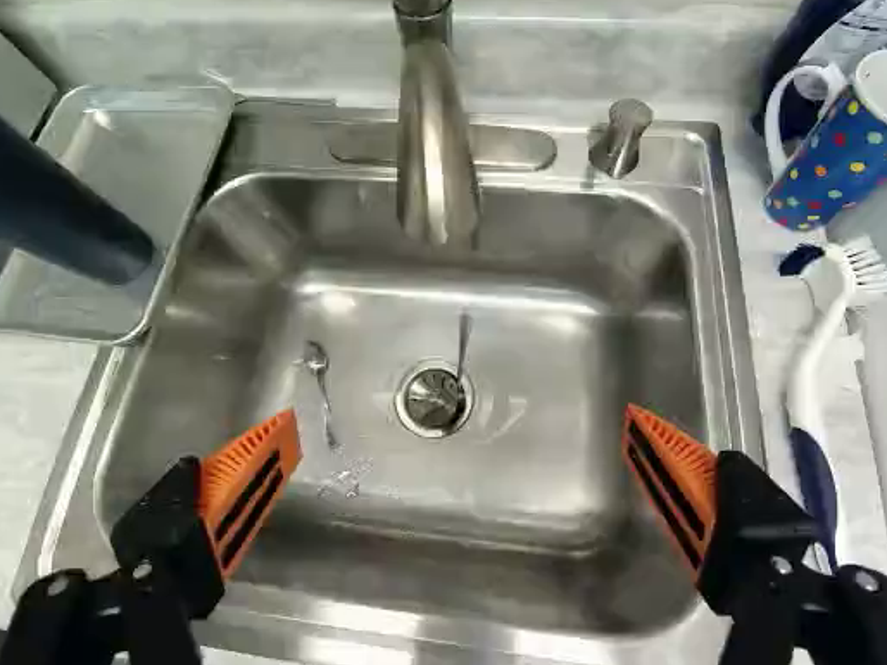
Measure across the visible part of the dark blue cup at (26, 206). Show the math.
Real size ≈ 8.0 cm
Opposite edges: (9, 243), (50, 156)
Apparent size = √((50 − 9)² + (243 − 156)²) = 96 px
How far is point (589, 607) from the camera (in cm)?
35.2
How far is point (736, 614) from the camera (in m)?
0.093
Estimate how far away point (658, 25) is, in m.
0.399
